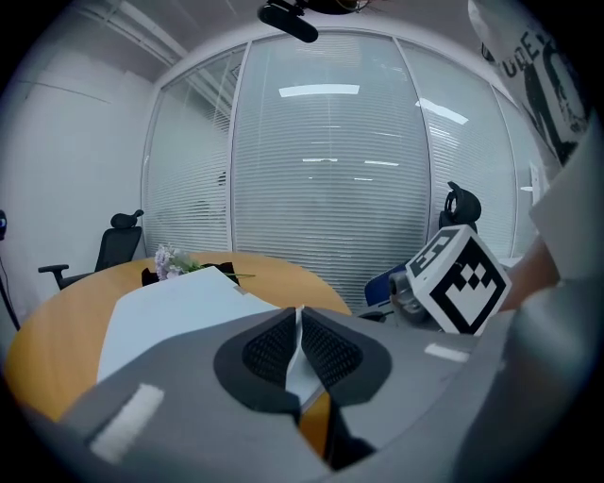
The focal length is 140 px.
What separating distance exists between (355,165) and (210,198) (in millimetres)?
825

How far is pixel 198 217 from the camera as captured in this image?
0.800 metres

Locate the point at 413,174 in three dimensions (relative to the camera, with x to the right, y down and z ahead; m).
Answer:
(0.594, -0.333, 0.577)

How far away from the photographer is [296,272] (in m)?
0.532

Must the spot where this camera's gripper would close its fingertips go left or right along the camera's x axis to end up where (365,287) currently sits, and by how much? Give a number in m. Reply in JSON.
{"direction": "right", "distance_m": 0.313}

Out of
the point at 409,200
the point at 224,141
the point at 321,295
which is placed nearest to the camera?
the point at 321,295

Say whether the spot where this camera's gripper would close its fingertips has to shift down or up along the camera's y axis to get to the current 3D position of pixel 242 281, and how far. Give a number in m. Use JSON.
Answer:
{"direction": "down", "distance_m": 0.086}

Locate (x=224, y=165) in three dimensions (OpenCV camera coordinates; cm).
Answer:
(-42.6, -42.0, 71.0)

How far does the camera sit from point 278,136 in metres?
0.654

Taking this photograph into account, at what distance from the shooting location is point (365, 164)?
2.019 ft

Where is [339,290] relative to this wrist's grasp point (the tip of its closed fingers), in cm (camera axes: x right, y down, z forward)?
(21.2, 22.7, 61.7)

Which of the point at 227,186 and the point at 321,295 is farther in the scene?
the point at 227,186

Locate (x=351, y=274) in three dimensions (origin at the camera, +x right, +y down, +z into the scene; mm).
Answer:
(277, 186, 703)

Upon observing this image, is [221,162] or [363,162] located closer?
[363,162]

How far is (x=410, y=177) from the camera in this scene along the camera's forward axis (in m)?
0.585

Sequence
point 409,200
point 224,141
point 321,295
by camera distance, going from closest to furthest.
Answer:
point 321,295
point 409,200
point 224,141

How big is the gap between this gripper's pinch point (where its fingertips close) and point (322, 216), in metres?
0.613

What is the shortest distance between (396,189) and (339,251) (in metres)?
0.434

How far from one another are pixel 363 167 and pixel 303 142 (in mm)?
327

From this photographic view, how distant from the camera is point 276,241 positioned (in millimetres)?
749

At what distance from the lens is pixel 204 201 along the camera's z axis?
774 millimetres

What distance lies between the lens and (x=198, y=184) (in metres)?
0.764

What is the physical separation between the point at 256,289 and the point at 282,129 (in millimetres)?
770

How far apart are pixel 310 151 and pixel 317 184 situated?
17.5 centimetres

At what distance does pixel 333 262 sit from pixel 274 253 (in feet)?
1.046

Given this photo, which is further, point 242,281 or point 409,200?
point 409,200

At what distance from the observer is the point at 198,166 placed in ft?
2.447
